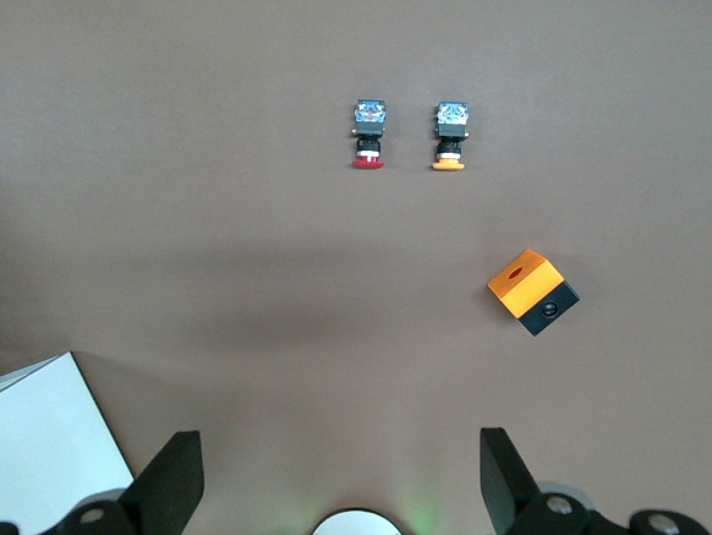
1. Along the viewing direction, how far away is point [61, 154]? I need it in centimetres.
Roughly 61.8 centimetres.
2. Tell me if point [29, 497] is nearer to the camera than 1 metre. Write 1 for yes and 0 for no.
1
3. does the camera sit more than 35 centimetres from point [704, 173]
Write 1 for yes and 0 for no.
1
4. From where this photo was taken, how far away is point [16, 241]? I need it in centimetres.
I'd estimate 64.7 centimetres.
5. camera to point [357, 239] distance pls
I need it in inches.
Maybe 24.4 inches.
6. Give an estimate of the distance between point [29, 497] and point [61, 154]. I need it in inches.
That's roughly 16.2 inches.
